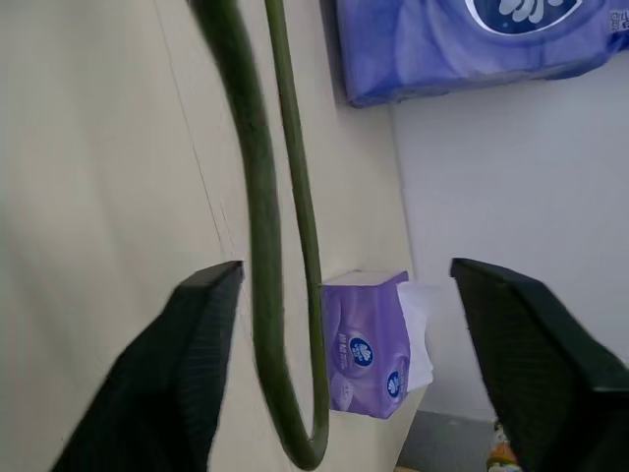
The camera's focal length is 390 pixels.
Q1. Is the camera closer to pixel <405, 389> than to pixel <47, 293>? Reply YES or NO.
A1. NO

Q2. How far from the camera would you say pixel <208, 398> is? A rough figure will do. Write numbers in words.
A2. Seven centimetres

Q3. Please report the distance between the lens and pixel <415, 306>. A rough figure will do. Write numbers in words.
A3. Thirty-eight centimetres

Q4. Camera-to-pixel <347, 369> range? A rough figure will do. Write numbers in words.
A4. Thirty-four centimetres

